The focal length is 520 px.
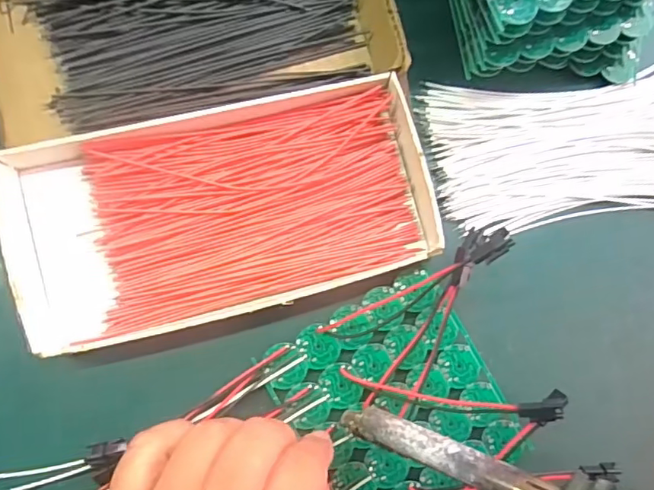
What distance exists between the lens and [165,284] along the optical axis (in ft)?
0.831

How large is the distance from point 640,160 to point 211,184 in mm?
229

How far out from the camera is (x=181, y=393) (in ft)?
0.820

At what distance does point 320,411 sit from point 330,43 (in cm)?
18.5

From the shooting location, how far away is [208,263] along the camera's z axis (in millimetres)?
256

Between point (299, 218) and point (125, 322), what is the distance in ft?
0.308

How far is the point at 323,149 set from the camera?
0.268m

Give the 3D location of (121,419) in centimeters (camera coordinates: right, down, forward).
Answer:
(-9.6, 8.4, 25.3)

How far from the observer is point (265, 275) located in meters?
0.255

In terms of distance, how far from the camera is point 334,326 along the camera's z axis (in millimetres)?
254

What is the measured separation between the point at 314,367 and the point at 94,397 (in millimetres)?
104

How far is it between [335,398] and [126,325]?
10.2cm

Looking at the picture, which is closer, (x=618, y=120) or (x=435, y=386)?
(x=435, y=386)

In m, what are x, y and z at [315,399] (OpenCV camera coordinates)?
(-0.005, 0.075, 0.248)

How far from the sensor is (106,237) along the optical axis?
10.14 inches

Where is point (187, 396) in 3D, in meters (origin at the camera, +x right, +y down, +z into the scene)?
(-0.065, 0.072, 0.250)

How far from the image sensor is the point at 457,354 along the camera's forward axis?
25.4 cm

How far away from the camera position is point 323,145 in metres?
0.268

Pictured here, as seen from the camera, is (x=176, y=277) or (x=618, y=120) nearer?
(x=176, y=277)

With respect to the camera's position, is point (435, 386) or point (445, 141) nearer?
point (435, 386)
